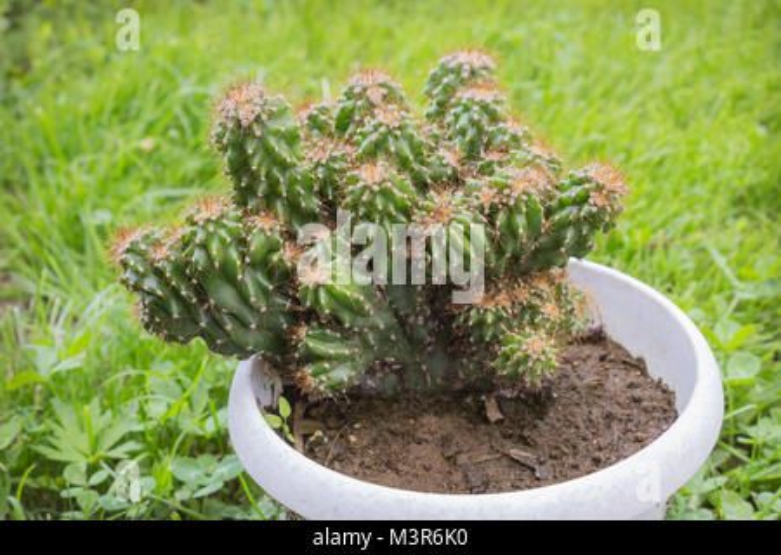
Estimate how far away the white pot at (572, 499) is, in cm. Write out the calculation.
Edges: (229, 388), (723, 388)
Actual size ≈ 21.3 cm
Size in the image = 723 - 229 = 494 px
Focal length ≈ 1530 px
Distance from the camera = focal length × actual size / size in the image = 1530 × 21.3 / 494 = 66.0 cm
